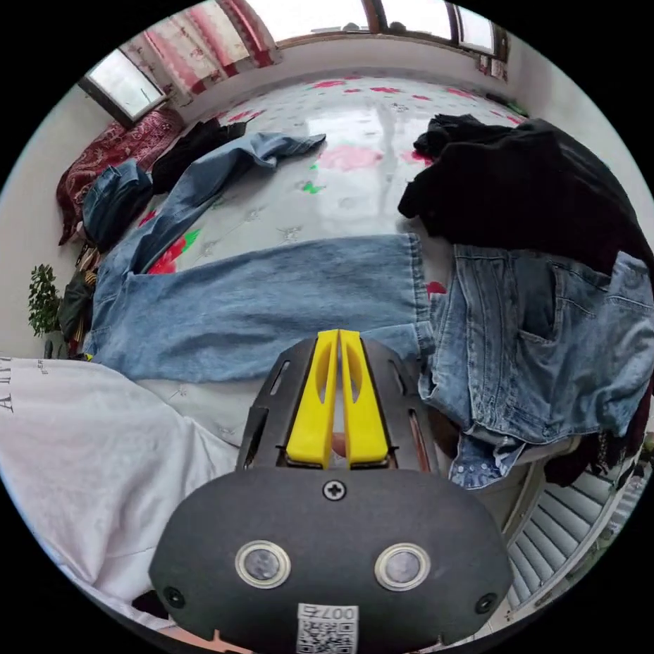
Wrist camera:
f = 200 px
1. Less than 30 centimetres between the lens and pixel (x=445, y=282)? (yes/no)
yes
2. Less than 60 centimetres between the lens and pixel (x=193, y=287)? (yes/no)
yes
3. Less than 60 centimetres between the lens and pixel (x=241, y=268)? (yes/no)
yes
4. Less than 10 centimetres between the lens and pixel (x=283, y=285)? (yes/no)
no
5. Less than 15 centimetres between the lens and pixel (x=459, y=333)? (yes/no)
no
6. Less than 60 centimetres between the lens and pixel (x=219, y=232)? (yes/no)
yes
